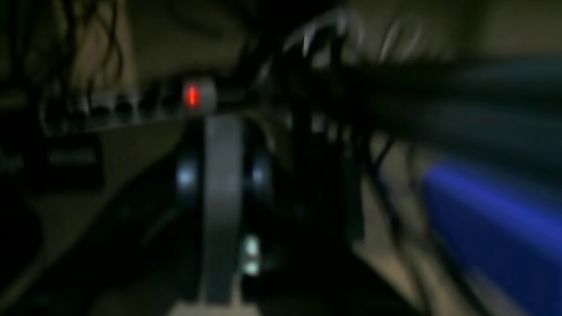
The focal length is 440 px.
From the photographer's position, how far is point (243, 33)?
0.67 metres

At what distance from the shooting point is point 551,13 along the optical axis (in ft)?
2.42

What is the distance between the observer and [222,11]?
65.5 cm

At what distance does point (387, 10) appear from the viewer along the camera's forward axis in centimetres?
70.5

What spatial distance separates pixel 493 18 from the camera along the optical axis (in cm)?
73.0

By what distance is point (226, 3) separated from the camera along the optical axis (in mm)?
653
